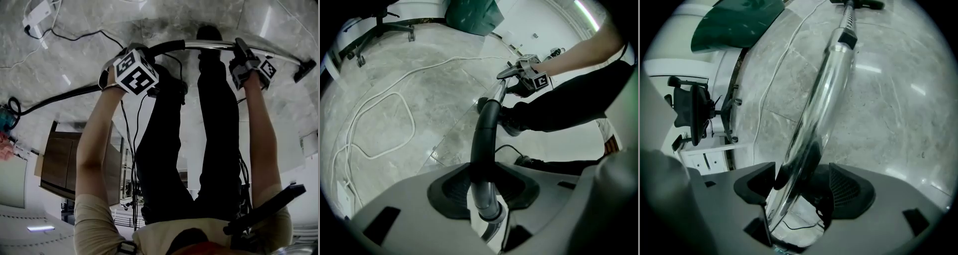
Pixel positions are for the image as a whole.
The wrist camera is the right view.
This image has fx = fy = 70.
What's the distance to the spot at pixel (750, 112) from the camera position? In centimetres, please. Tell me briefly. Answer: About 41.8 centimetres.
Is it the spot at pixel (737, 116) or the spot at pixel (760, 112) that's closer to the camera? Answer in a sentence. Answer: The spot at pixel (760, 112) is the nearer one.
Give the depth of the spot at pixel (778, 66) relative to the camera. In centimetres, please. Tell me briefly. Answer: 27.0 centimetres from the camera.
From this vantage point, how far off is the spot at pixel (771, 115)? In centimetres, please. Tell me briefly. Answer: Estimated at 28.8 centimetres.
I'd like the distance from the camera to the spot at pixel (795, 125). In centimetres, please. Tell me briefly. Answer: Approximately 22.4 centimetres.
